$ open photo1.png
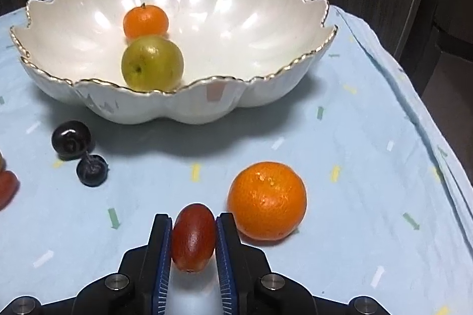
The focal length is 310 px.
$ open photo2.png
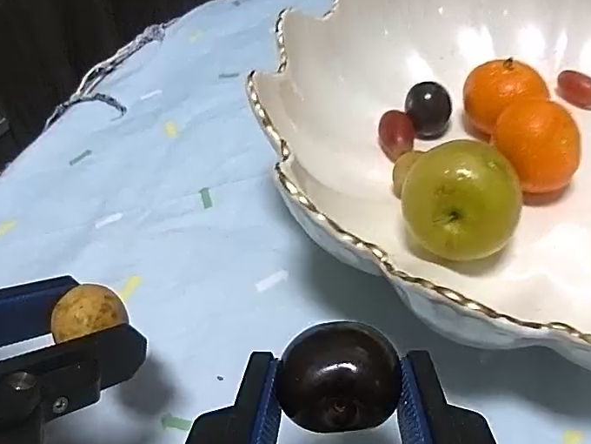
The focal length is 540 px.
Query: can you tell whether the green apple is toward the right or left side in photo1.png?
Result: left
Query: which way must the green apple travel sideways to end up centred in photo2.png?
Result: left
